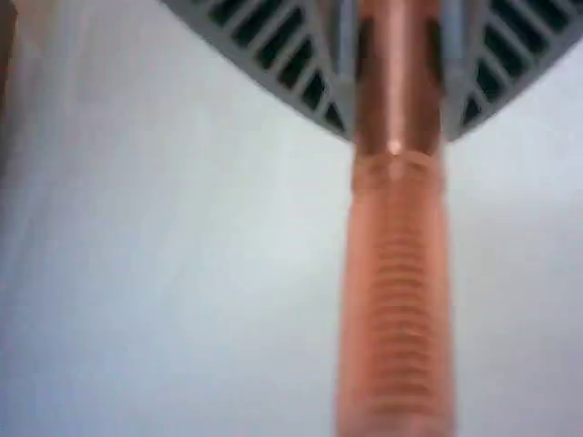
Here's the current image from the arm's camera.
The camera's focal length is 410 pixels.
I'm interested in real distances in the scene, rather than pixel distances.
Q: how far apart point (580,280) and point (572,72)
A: 0.119 meters
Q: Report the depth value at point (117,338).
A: 0.155 meters
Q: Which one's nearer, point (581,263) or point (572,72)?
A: point (572,72)
